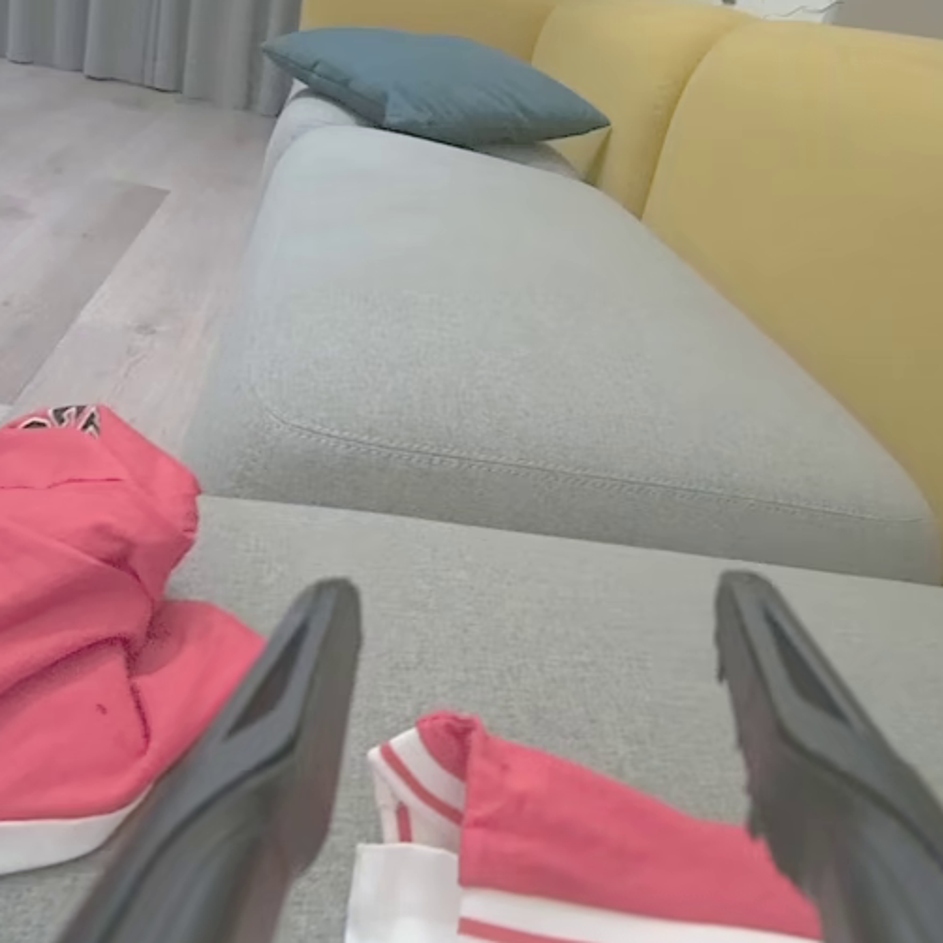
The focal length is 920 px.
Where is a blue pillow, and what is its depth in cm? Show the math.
Position in the image: (434, 87)
Opposite edges: (266, 47), (606, 125)
Span in the image = √((606 − 266)² + (125 − 47)²) = 349 px
Physical span ≈ 64.3 cm
Distance = focal length × physical span ÷ span in the image = 920 × 64.3 ÷ 349 = 169.5 cm
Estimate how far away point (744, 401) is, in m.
0.730
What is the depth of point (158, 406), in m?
1.243
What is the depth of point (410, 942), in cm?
22.3
